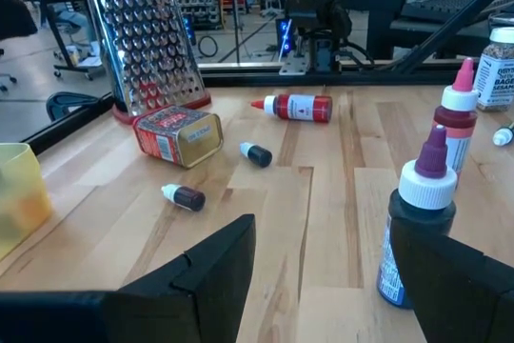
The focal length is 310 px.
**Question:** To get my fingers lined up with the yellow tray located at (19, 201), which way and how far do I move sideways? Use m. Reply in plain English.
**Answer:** Measured left/right from the fingertips, the yellow tray located at (19, 201) sits 0.245 m to the left.

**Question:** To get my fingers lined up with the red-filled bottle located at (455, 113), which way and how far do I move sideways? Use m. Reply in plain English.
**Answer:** Measured left/right from the fingertips, the red-filled bottle located at (455, 113) sits 0.124 m to the right.

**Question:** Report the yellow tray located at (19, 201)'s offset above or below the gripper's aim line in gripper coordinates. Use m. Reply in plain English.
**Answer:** The gripper's vertical error to the yellow tray located at (19, 201), expressed in its own frame, is 0.054 m down.

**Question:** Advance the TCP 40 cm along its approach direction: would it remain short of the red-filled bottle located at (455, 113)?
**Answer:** No.

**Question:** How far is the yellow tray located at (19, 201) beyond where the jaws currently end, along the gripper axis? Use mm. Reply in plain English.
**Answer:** The gripper's remaining advance to be level with the yellow tray located at (19, 201) is 137 mm.

